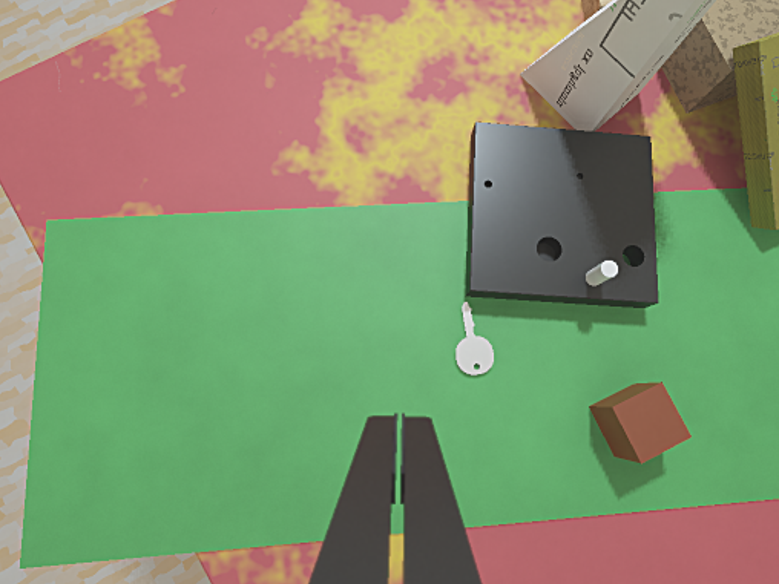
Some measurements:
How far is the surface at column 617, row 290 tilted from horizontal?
0 deg
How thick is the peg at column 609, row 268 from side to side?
1.0 cm
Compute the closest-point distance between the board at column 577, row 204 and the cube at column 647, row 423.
4.9 cm
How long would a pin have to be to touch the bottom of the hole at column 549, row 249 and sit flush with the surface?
1.2 cm
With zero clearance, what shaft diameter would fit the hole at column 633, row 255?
1.4 cm
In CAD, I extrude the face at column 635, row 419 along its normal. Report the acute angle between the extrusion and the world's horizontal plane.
90 deg
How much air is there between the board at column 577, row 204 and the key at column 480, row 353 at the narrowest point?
0.4 cm
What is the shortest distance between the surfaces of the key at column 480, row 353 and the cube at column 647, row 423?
6.5 cm
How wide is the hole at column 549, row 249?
1.6 cm
